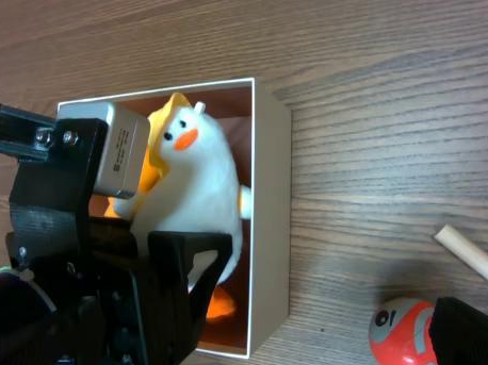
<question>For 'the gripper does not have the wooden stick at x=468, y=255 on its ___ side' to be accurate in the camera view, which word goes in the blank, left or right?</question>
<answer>left</answer>
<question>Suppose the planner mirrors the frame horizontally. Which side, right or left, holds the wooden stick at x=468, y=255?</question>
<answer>left</answer>
